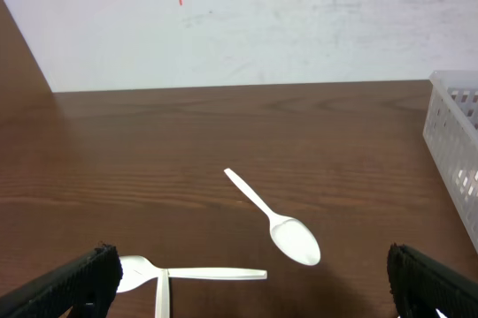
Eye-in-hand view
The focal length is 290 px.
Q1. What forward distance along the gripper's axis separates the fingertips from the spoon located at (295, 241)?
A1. 5.7 in

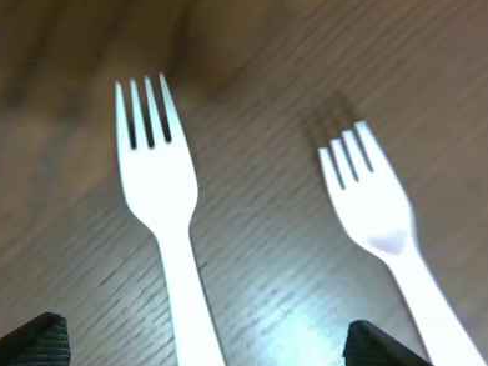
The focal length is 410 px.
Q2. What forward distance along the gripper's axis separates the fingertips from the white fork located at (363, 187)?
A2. 2.7 in

